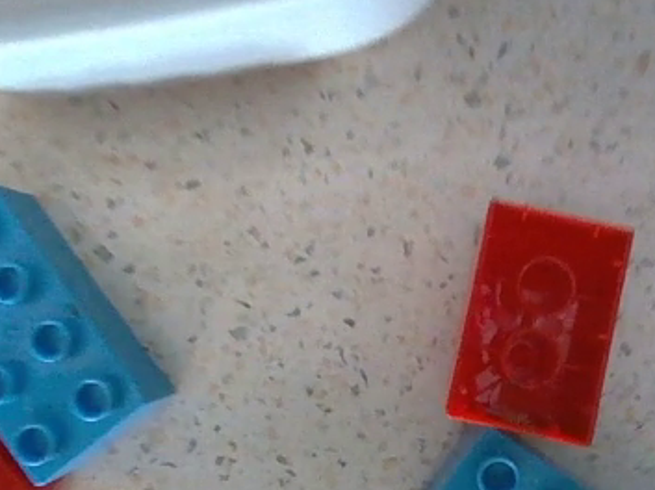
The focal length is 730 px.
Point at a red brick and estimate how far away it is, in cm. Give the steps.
Position in the image: (542, 320)
Edges: (517, 431), (562, 215)
Size in pixels = sqrt((562 - 517)^2 + (431 - 215)^2) = 221 px
Actual size: about 4.7 cm
Depth = focal length * actual size / size in pixels = 730 * 4.7 / 221 = 15.5 cm
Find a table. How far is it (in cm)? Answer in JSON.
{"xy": [323, 236], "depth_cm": 18.1}
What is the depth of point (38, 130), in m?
0.185
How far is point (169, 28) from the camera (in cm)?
12.1
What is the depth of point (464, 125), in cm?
18.2
